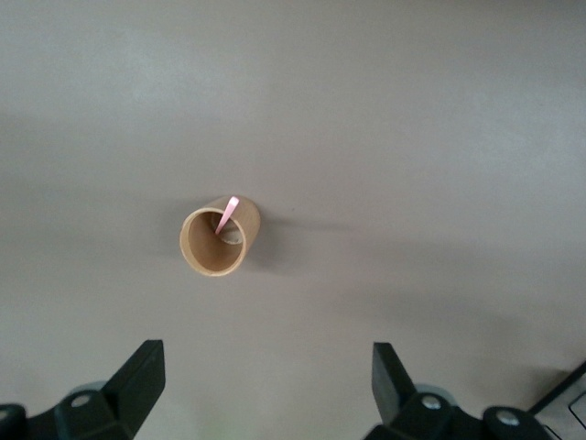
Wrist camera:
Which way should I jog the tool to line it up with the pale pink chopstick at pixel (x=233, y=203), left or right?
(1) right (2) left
(2) left
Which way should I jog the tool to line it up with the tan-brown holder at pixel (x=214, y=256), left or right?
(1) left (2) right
(1) left
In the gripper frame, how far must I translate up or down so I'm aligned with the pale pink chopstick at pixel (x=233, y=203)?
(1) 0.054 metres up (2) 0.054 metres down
(1) 0.054 metres up
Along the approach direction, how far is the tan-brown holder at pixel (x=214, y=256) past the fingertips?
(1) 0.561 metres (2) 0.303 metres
(2) 0.303 metres
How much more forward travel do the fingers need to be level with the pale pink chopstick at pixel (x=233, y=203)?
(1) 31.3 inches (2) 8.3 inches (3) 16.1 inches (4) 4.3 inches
(2) 8.3 inches
